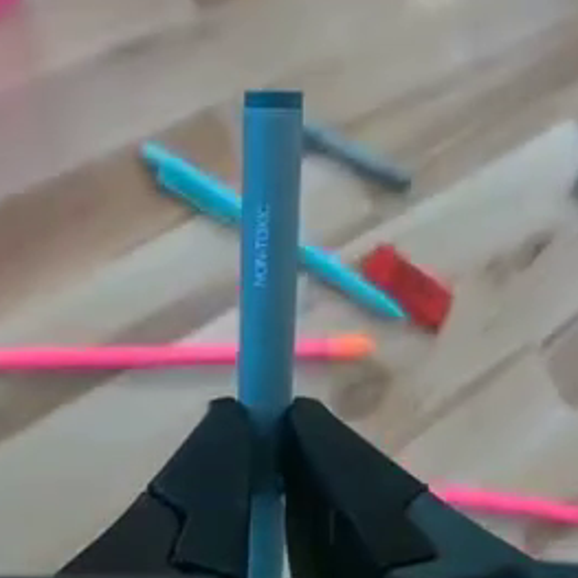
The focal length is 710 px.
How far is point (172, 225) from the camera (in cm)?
32.1
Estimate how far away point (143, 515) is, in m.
0.07
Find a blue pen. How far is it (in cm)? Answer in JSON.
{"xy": [267, 286], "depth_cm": 9.6}
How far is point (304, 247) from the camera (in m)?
0.34
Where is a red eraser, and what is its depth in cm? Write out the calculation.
Pixel: (407, 286)
Edges: (373, 251), (445, 318)
Size in the image = sqrt((445 - 373)^2 + (318 - 251)^2) = 98 px
Actual size ≈ 4.9 cm
Depth = focal length * actual size / size in the image = 710 * 4.9 / 98 = 35.5 cm
